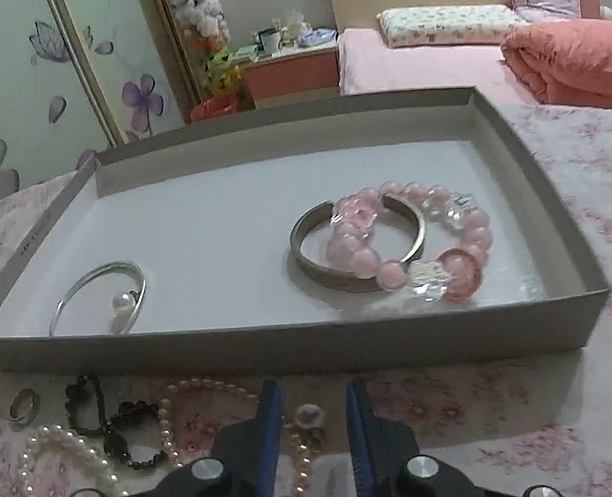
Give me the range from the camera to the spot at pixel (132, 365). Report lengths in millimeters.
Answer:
162 millimeters
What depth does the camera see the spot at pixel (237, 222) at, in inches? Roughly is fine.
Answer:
10 inches
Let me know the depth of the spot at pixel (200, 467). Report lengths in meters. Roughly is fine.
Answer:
0.07 meters
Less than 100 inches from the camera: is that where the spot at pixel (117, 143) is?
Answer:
yes
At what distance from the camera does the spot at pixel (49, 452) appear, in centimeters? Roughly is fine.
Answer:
15 centimeters
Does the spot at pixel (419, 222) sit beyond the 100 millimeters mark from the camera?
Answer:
yes
